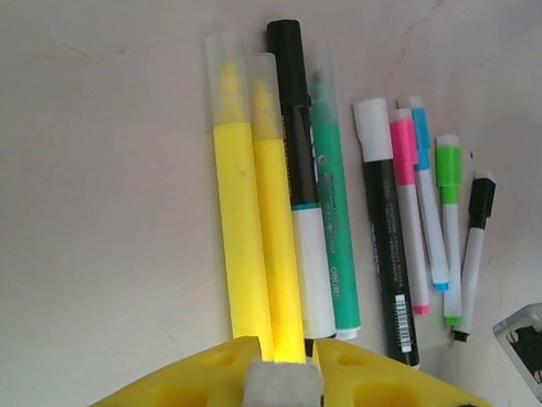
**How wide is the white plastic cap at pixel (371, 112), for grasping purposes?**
1.6 centimeters

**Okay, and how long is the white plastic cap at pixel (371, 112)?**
3.0 centimeters

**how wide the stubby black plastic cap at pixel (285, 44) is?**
1.2 centimeters

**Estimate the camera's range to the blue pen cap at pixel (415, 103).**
24.5 centimeters

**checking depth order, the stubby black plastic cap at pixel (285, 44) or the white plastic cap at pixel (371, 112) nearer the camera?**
the stubby black plastic cap

